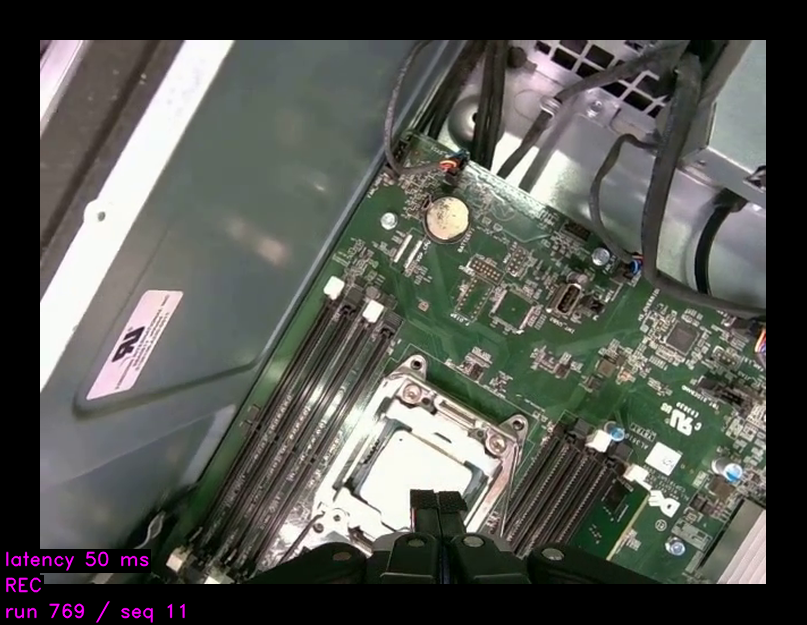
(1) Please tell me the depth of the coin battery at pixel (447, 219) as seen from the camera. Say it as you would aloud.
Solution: twenty-one centimetres
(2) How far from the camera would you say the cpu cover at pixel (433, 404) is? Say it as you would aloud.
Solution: twenty-one centimetres
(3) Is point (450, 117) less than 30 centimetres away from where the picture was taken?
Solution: yes
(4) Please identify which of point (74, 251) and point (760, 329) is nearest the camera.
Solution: point (74, 251)
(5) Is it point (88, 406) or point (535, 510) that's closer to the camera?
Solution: point (88, 406)
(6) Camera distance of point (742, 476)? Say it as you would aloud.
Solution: twenty-one centimetres
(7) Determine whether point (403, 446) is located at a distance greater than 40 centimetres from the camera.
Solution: no
